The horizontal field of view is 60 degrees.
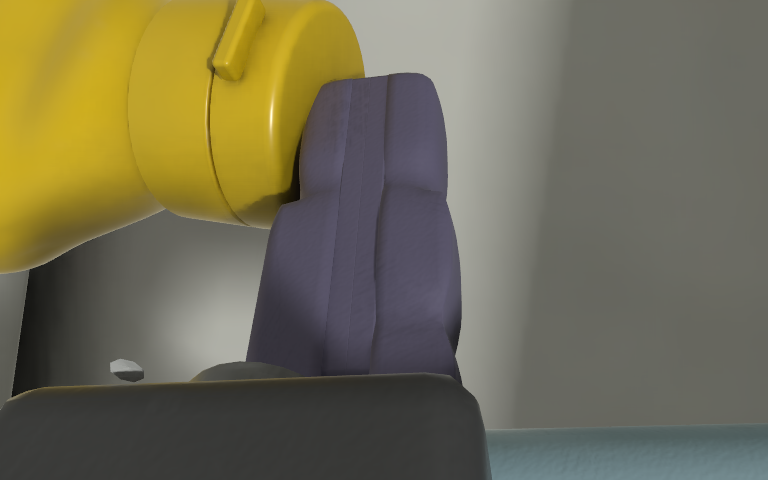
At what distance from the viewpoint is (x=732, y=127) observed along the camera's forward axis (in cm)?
25.8

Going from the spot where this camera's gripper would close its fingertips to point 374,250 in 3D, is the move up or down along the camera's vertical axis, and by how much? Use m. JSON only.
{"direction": "down", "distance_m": 0.024}

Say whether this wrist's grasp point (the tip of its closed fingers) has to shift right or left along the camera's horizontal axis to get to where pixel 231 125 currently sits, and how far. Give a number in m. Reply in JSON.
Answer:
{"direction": "left", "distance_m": 0.023}

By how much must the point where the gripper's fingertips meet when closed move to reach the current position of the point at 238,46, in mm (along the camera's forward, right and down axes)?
(-20, -22, -6)

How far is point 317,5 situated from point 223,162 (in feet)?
0.098

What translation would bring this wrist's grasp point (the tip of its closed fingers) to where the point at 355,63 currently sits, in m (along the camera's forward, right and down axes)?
(0.008, -0.006, -0.010)

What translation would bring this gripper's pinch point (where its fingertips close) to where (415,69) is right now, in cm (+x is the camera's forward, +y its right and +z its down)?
(18.0, 1.4, -5.4)

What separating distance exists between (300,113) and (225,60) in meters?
0.015

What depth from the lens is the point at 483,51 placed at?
0.288 m

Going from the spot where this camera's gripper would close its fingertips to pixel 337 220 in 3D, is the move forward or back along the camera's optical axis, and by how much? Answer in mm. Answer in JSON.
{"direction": "back", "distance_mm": 24}

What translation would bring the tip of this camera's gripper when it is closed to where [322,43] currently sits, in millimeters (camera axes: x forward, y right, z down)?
(-7, -10, -10)

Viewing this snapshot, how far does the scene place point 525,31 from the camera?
0.929 feet

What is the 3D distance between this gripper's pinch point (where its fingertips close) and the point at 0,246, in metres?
0.074

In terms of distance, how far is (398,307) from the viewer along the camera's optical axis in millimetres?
82

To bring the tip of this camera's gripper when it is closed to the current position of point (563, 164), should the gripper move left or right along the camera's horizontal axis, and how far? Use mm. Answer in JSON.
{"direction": "right", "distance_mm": 75}

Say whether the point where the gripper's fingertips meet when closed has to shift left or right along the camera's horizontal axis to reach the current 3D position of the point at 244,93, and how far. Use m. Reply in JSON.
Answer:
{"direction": "left", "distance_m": 0.021}

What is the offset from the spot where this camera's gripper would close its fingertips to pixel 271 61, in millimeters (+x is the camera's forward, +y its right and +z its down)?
(-18, -17, -4)

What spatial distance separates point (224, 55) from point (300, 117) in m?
0.016

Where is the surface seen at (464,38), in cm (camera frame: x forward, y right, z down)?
(29.1, 3.5, -8.9)

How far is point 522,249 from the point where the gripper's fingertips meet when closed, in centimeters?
17.5
